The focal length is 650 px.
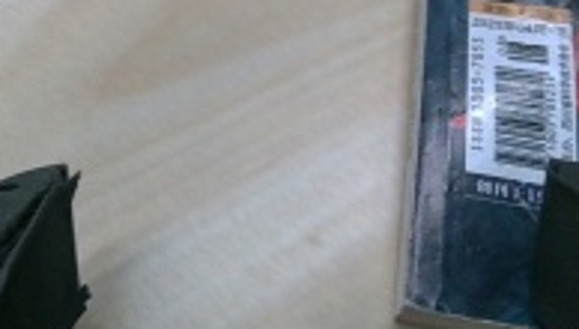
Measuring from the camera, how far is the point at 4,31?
5.18 inches

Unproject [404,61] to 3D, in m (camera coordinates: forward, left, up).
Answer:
(0.135, -0.023, 0.021)

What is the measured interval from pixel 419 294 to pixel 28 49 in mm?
90

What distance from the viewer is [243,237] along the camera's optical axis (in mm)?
116

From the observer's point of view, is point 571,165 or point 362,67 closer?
point 571,165

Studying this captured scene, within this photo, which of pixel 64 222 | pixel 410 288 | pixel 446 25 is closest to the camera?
pixel 64 222

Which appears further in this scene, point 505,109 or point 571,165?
point 505,109

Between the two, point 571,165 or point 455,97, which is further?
point 455,97

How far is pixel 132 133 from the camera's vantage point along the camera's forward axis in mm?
123

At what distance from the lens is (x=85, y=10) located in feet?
0.445

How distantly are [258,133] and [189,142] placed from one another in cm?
1.3

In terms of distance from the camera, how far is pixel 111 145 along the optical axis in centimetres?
12.2

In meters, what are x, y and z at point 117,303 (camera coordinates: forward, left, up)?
(0.109, 0.029, -0.024)

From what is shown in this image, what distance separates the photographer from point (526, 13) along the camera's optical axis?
0.436ft

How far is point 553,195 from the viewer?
88mm

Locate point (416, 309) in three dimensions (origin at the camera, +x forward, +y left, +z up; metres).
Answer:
(0.108, -0.021, -0.024)

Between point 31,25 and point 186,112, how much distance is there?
0.130ft

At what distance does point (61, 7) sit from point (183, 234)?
5.9 cm

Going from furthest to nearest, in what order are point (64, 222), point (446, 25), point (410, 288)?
point (446, 25)
point (410, 288)
point (64, 222)

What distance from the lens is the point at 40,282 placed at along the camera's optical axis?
7.6cm

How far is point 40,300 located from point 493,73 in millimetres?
92

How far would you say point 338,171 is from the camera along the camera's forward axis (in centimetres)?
12.3

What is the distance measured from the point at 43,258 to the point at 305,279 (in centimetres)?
4.9
